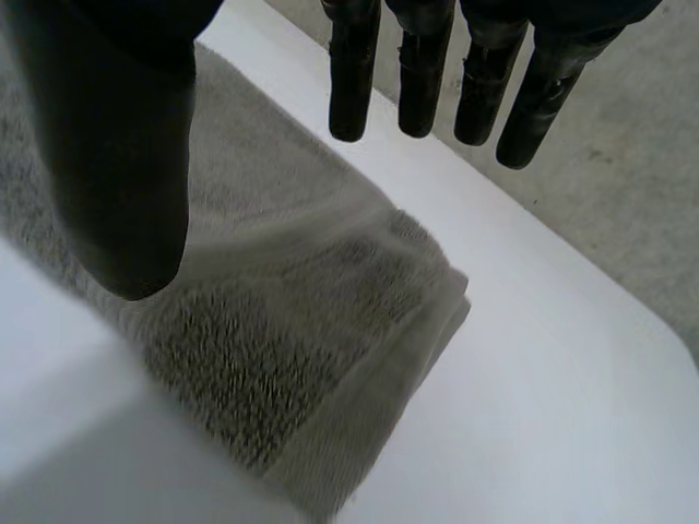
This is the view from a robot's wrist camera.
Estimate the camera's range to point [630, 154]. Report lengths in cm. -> 52.7 cm.
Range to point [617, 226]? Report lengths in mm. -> 555 mm.
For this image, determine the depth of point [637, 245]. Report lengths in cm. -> 55.0 cm.
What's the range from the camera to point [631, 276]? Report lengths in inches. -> 22.2 in.
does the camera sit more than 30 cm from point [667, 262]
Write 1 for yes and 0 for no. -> 1
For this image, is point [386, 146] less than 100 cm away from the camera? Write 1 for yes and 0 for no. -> 1
